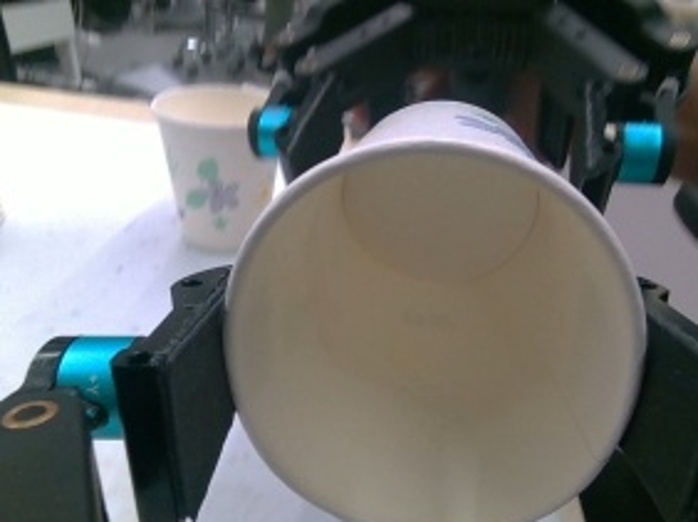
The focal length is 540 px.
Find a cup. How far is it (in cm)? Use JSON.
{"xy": [224, 179], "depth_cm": 28.6}
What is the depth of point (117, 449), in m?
0.20
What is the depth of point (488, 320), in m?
0.14
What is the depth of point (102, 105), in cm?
52.2
